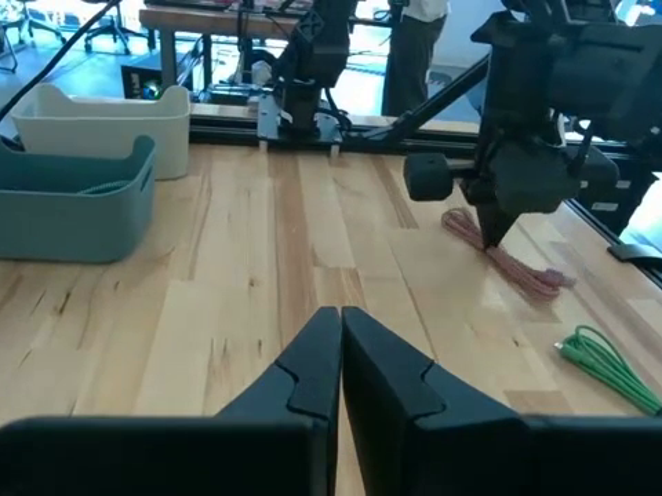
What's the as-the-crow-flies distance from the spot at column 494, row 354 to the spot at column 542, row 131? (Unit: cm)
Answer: approximately 18.5 cm
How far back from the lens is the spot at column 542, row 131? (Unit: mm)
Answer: approximately 368 mm
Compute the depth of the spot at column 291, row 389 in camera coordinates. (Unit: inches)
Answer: approximately 2.6 in
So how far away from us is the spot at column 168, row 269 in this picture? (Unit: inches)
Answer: approximately 16.2 in
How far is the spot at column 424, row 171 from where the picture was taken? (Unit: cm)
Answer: approximately 44.8 cm
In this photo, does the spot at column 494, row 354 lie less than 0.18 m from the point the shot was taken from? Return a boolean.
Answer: false
